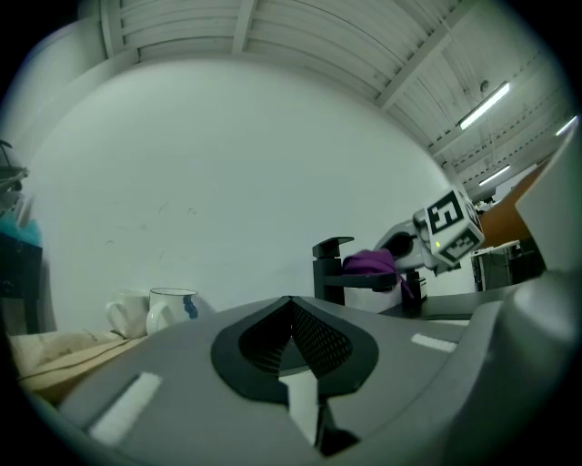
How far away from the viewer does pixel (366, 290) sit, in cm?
Maybe 32.1cm.
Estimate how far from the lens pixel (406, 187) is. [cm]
About 55.1cm.
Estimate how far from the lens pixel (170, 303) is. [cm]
13.6cm from the camera.
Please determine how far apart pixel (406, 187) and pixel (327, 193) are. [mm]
Roughly 517mm.
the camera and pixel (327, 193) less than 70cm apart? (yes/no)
yes
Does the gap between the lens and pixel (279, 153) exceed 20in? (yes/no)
no
